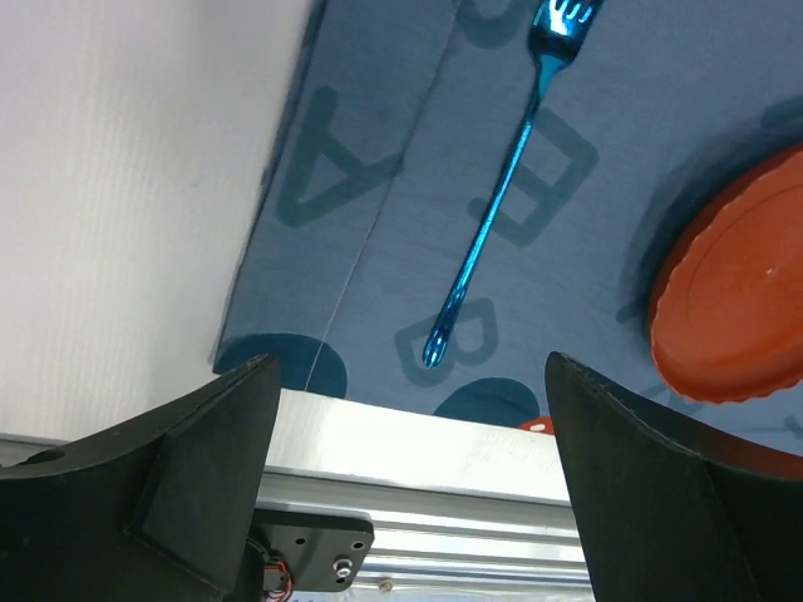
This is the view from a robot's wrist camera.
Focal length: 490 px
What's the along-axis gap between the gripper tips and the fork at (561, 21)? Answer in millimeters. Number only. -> 132
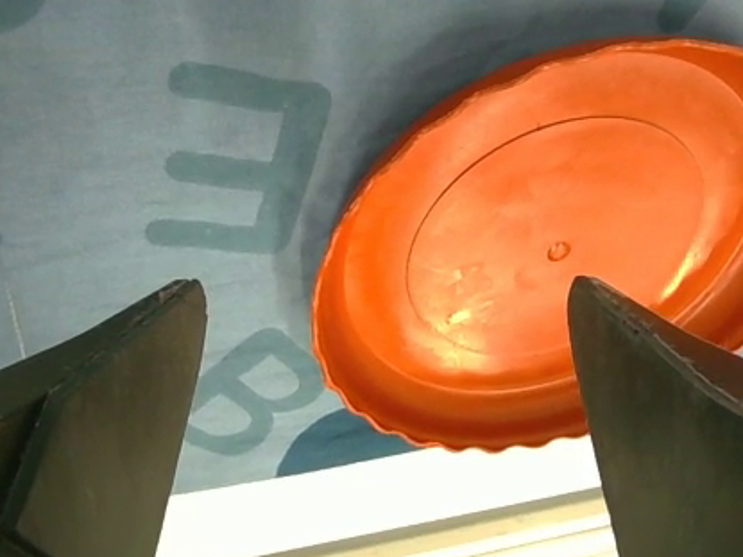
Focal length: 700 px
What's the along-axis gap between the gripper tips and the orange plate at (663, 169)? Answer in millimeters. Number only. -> 74
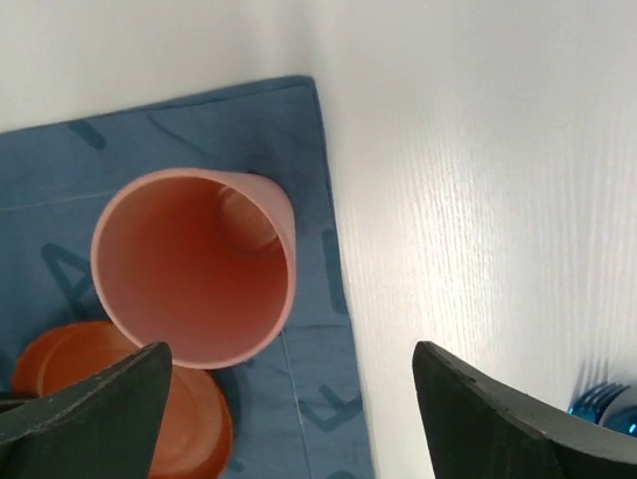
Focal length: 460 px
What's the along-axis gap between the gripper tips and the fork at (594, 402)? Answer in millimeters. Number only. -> 65
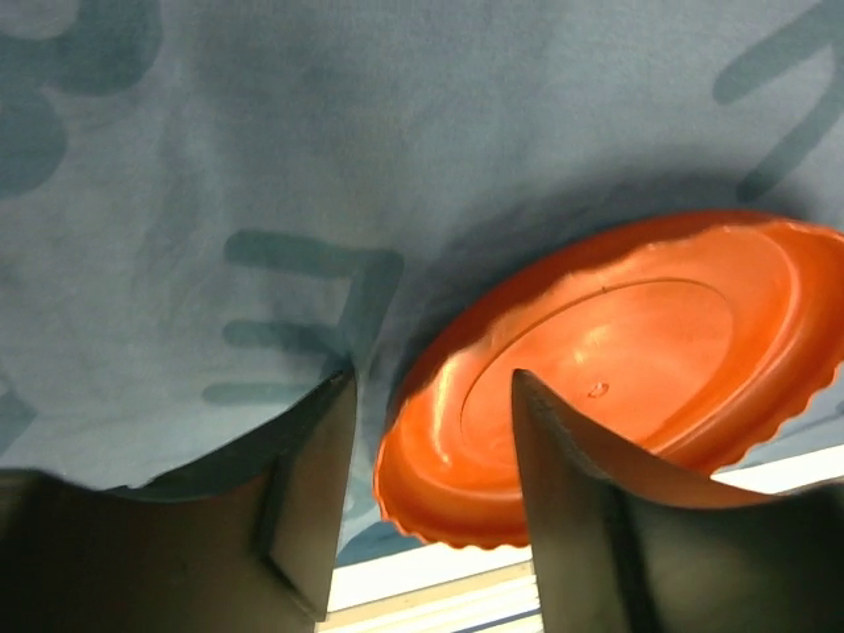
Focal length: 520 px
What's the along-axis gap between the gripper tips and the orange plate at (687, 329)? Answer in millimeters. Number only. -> 31
